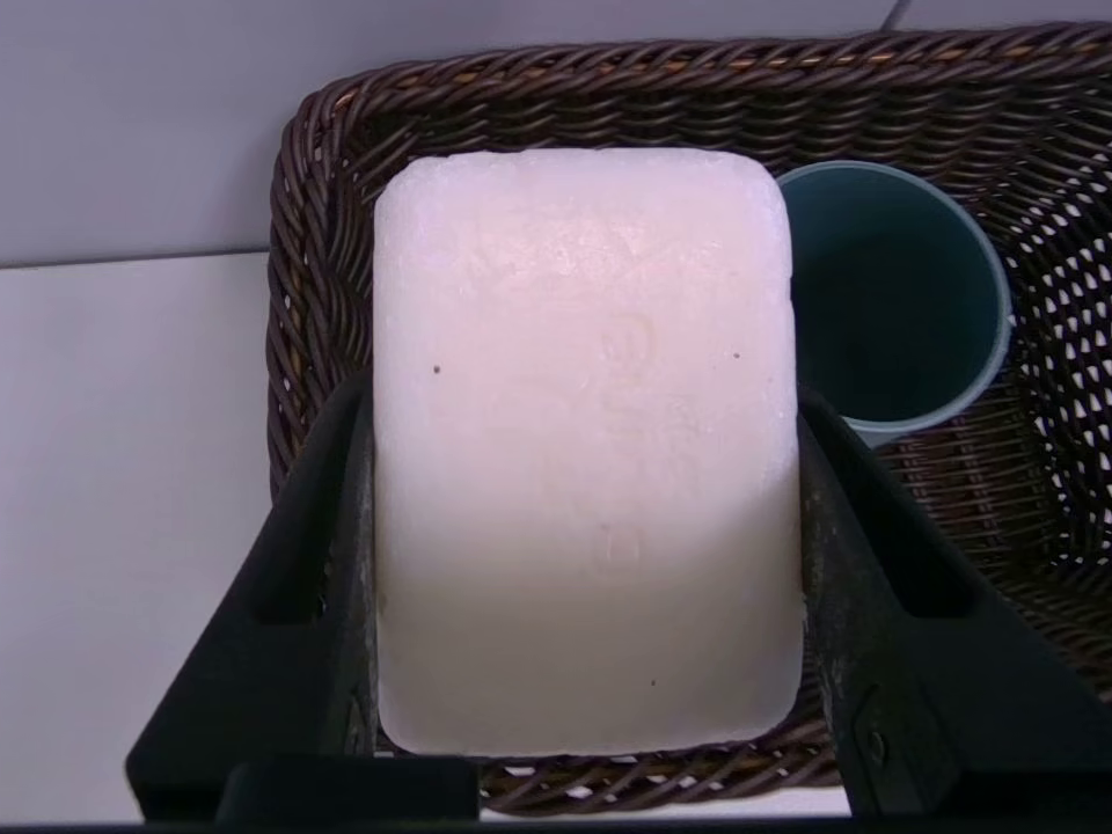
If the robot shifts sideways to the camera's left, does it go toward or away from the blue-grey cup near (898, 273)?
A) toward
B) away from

B

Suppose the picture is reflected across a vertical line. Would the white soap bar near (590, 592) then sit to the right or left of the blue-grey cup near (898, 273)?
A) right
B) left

A

